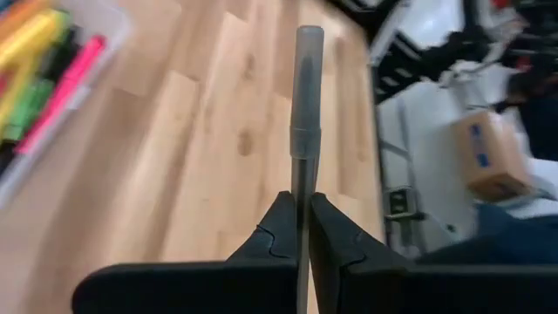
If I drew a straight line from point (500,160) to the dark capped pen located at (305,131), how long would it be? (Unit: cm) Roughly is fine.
318 cm
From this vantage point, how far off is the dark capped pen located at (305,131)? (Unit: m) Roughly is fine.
0.09 m
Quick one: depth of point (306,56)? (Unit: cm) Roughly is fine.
9 cm
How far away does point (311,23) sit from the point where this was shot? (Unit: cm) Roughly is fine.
53 cm
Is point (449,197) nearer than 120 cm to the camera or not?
No
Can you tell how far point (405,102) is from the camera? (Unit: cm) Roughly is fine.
274 cm
